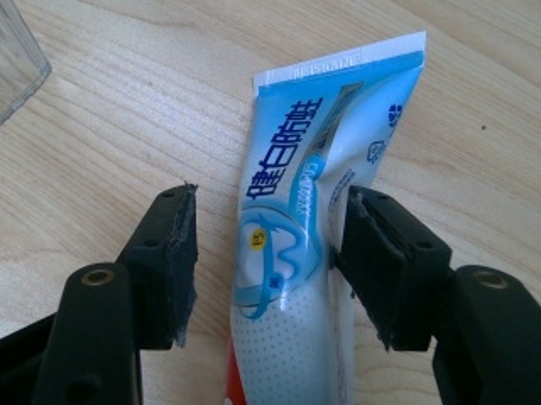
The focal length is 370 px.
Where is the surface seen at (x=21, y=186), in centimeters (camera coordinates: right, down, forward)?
(-8.3, -0.5, 11.6)

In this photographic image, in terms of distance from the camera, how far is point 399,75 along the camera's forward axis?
105mm

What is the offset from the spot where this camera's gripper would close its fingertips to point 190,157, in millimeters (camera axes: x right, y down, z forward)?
(-28, -22, 16)

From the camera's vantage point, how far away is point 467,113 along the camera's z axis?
6.01 inches

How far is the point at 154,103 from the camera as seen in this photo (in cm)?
13.0

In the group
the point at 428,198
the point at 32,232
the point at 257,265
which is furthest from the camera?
the point at 428,198

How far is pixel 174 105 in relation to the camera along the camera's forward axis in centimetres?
13.1

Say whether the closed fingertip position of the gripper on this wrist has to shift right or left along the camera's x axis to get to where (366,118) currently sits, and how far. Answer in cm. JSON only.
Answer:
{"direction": "right", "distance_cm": 2.6}

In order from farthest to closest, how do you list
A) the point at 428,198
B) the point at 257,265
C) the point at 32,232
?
1. the point at 428,198
2. the point at 32,232
3. the point at 257,265

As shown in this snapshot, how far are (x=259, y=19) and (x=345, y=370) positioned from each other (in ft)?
0.420

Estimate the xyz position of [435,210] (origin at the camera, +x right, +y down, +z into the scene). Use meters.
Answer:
(0.061, 0.003, 0.141)

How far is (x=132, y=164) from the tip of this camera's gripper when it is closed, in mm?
53

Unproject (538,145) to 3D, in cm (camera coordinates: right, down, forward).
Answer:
(10.7, -2.3, 15.5)

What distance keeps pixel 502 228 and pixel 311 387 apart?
103 millimetres

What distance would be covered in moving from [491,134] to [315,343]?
118 mm

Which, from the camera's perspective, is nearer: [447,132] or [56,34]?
[56,34]

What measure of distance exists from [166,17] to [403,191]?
0.366ft

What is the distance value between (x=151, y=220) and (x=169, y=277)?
0.053ft

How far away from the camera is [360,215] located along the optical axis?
0.087 meters

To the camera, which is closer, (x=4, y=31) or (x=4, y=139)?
(x=4, y=31)

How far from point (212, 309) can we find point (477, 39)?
0.507ft

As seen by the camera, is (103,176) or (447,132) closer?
(103,176)

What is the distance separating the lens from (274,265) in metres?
0.089

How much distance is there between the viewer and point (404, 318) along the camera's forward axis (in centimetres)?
7.6

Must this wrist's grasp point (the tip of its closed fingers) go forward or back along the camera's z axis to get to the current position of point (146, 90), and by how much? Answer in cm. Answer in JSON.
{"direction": "forward", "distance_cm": 1.8}

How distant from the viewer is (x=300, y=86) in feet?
0.405

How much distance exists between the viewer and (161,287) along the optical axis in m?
0.071
